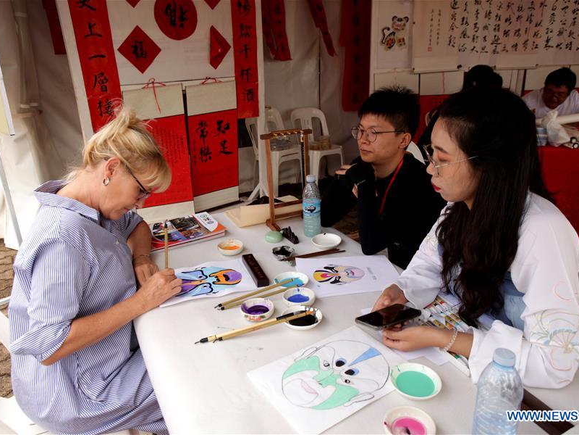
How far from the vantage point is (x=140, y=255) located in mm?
1638

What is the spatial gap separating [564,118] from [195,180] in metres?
3.10

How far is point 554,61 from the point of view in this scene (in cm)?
534

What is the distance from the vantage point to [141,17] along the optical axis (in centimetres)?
312

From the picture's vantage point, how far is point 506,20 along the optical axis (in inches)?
195

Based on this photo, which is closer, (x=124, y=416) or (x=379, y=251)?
(x=124, y=416)

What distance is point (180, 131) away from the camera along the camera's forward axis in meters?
3.57

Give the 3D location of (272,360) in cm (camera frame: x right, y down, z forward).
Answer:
(-4, 37, 111)

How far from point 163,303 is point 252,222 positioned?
2.34 ft

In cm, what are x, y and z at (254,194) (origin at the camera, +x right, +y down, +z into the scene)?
(-34, -22, 416)

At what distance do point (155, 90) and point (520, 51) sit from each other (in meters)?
4.35

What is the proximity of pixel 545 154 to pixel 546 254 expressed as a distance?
2.43 metres

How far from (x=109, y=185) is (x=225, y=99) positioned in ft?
8.43

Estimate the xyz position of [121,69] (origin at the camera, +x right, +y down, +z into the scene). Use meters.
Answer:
(-1.22, -1.07, 3.12)

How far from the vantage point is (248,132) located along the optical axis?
461 centimetres

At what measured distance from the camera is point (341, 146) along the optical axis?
540 centimetres

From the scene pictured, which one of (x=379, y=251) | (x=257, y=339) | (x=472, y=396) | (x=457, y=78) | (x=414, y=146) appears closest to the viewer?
(x=472, y=396)

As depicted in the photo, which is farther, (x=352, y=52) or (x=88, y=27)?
(x=352, y=52)

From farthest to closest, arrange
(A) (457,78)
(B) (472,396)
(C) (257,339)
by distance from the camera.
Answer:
1. (A) (457,78)
2. (C) (257,339)
3. (B) (472,396)

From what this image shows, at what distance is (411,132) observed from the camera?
2030mm

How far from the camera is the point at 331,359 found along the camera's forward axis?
1093 millimetres

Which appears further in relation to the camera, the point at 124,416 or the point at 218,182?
the point at 218,182

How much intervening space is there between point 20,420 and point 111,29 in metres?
2.59
